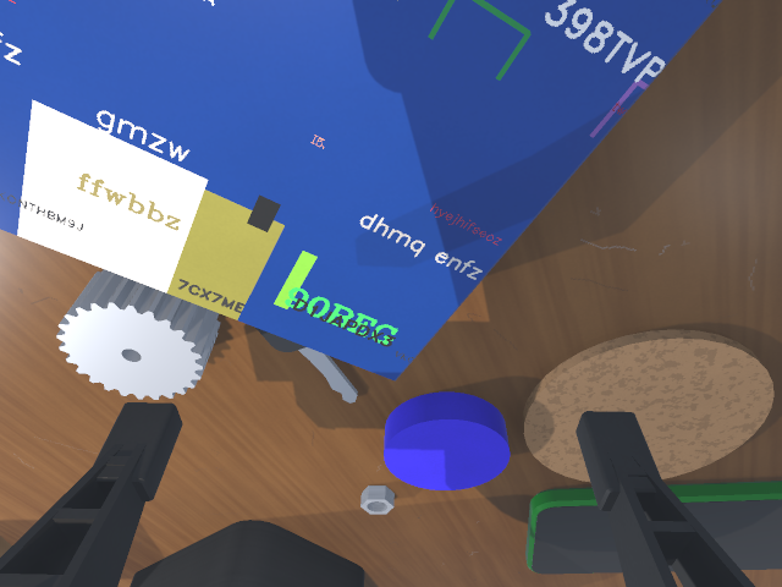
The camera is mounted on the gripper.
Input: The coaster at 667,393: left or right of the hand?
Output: Easy: right.
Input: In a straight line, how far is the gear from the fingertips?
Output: Roughly 8.1 centimeters.
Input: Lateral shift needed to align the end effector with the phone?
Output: From here, 14.0 centimeters right.
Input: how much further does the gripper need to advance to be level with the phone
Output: Something like 4.9 centimeters.
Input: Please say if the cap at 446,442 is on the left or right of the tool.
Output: Going by the photo, right.
